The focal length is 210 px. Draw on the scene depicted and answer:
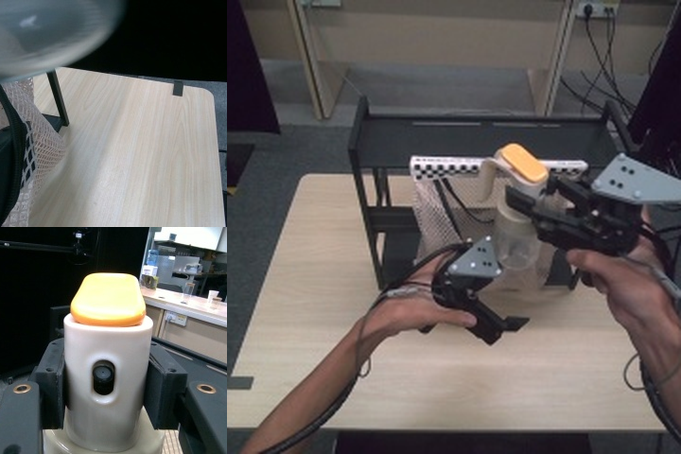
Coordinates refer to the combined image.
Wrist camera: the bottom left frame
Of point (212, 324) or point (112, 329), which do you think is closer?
point (112, 329)

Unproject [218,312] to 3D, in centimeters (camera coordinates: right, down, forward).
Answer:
(68.8, -18.5, 146.6)

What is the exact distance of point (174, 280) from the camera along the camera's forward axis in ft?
12.72

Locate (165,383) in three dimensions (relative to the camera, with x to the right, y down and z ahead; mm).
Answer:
(17, 15, 74)

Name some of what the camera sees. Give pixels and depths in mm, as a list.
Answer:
- bottle (107, 383): 74 mm

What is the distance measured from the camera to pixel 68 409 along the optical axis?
0.274 feet

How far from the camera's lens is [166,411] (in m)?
0.08

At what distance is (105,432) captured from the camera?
0.265ft

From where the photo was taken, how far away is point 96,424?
3.10 inches

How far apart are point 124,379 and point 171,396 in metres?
0.02

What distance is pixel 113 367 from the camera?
0.07 meters

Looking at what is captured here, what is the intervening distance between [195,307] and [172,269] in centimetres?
257.8

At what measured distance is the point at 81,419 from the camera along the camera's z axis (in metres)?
0.08

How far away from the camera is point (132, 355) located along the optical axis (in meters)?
0.07

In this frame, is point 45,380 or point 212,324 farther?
point 212,324

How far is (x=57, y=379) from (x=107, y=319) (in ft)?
0.09

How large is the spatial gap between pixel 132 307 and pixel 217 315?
1.48 meters

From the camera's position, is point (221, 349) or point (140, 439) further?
point (221, 349)
